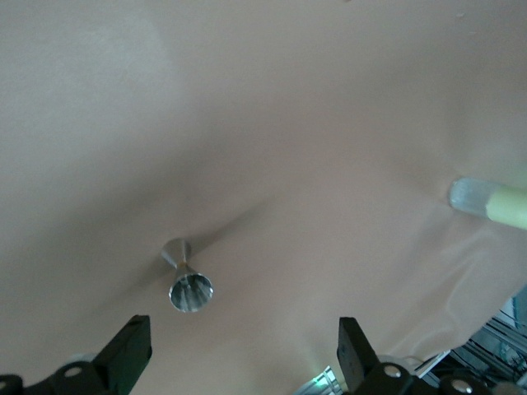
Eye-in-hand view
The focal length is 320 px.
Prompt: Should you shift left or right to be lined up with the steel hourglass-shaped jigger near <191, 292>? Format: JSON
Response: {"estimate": "left"}

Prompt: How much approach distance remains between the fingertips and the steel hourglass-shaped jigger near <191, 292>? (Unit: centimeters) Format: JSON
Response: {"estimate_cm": 19.5}

